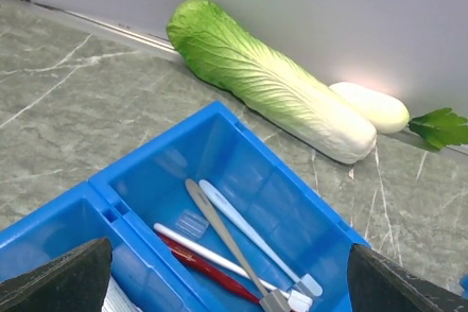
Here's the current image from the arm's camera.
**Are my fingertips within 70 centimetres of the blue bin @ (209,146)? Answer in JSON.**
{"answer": true}

